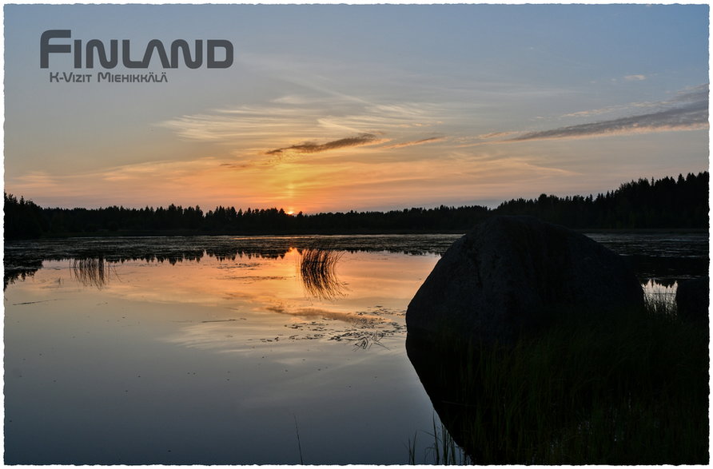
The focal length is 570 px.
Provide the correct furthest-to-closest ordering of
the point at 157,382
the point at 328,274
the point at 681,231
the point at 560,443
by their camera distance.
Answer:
the point at 681,231, the point at 328,274, the point at 157,382, the point at 560,443

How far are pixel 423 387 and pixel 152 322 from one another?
6.68m

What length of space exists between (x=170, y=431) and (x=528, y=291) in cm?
598

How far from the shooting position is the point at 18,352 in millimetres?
9469

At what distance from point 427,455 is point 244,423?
1.99 m

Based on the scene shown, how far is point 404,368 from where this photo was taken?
823 cm

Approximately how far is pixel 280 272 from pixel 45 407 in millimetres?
15713

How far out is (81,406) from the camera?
22.2 ft

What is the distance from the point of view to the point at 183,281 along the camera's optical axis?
18875mm

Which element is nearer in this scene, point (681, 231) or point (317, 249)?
point (317, 249)

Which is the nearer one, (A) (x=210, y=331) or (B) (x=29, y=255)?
(A) (x=210, y=331)

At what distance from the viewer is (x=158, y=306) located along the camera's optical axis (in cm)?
1383

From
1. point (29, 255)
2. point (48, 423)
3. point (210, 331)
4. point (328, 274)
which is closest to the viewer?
point (48, 423)

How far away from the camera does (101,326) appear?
450 inches

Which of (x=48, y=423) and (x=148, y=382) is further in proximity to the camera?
(x=148, y=382)

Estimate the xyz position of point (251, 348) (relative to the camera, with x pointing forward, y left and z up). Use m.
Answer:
(9.36, 1.72, -1.87)

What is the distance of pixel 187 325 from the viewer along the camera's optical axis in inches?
448

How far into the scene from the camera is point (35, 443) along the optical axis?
5.78m

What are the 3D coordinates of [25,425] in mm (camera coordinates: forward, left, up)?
(6262, 3620, -2087)

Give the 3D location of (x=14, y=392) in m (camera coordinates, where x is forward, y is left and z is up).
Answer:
(7.36, 4.39, -2.03)

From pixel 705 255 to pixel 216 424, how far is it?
1072 inches

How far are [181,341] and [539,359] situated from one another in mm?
6114

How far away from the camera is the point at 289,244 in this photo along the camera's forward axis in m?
46.3
